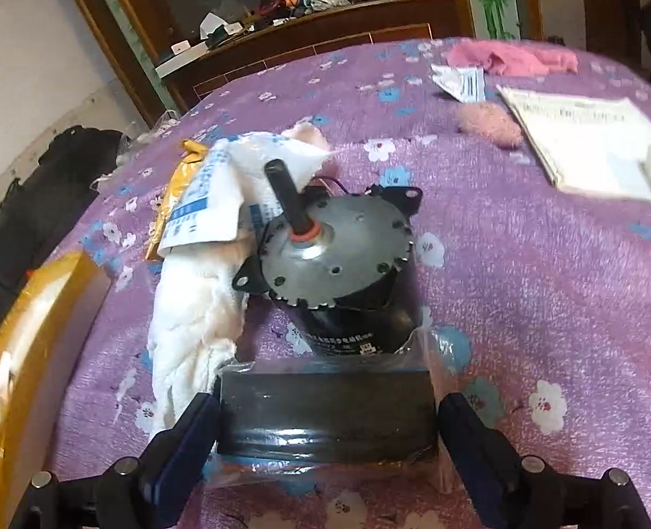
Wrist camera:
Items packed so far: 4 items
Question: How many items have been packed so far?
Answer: So far, 4 items have been packed.

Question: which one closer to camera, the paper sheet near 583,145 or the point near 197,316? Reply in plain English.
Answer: Looking at the paper sheet near 583,145 and the point near 197,316, what sits nearer the lens is the point near 197,316.

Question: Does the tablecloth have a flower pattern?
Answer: Yes, it does

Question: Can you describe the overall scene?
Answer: A table covered with a purple floral cloth holds a black motor with an upright shaft, with a dark block in clear plastic held between black gripper jaws in front of it. White and blue packaging and a white bundle lie to the left, while a pink cloth and a pale flat item sit toward the back. Wooden furniture stands behind the table.

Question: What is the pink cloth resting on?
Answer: The purple floral tablecloth

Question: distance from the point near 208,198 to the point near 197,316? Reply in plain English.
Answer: The 3D distance between the point near 208,198 and the point near 197,316 comes to 5.1 centimeters.

